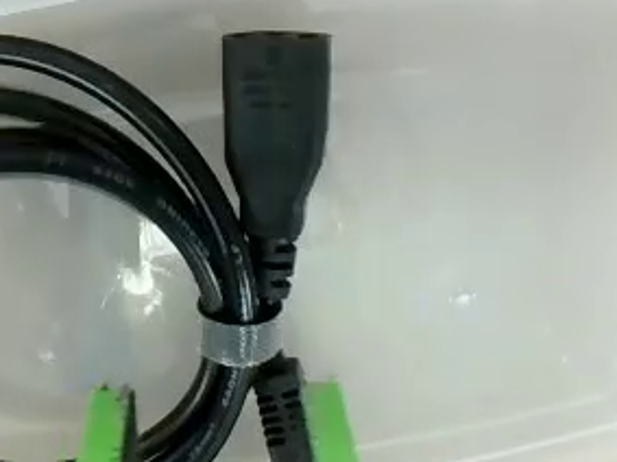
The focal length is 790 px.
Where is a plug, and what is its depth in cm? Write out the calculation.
Pixel: (273, 70)
Edge pixels: (227, 167), (319, 167)
Size in the image = 319 - 227 = 92 px
Real size: about 1.9 cm
Depth = focal length * real size / size in the image = 790 * 1.9 / 92 = 16.3 cm
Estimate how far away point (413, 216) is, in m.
0.205
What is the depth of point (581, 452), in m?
0.236
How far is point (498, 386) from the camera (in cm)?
22.7
